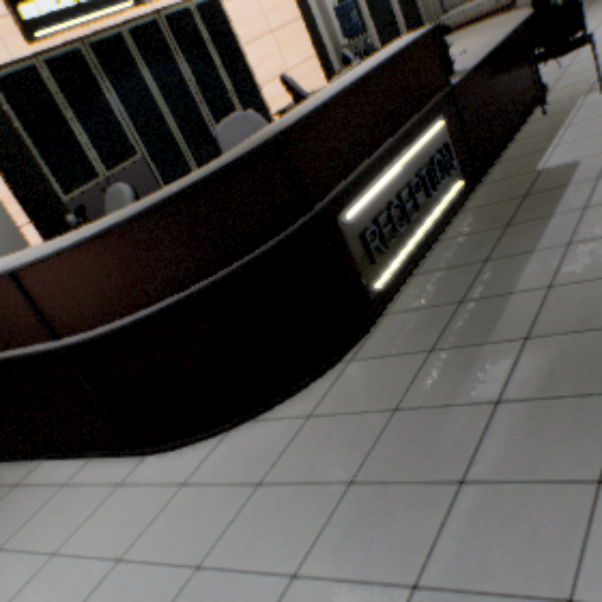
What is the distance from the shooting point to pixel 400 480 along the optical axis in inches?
103

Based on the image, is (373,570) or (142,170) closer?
(373,570)

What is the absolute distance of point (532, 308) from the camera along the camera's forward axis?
3.43 meters

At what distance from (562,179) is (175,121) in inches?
156

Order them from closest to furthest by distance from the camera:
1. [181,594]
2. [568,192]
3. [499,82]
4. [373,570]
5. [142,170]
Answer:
1. [373,570]
2. [181,594]
3. [568,192]
4. [499,82]
5. [142,170]

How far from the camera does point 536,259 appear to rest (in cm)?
393

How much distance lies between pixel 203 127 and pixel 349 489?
562 cm

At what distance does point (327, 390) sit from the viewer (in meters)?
3.59

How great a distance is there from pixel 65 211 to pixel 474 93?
352cm

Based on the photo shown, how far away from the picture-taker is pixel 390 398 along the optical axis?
323 centimetres

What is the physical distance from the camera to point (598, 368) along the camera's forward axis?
2.72 meters

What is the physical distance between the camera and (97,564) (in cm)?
303

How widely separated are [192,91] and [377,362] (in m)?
4.85

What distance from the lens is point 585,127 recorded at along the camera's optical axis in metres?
5.80

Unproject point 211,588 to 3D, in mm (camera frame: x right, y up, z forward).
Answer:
(-341, -1113, 2524)

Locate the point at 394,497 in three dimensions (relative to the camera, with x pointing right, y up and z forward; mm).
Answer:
(363, -768, 2540)

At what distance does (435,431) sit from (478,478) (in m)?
0.42

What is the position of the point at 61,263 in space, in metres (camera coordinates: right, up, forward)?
(-1.11, 0.14, 3.38)

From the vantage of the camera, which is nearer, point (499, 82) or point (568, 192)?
point (568, 192)

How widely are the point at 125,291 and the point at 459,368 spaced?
1629 millimetres

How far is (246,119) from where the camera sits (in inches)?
234

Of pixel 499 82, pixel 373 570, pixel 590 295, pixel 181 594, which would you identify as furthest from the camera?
pixel 499 82

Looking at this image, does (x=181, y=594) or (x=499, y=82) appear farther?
(x=499, y=82)
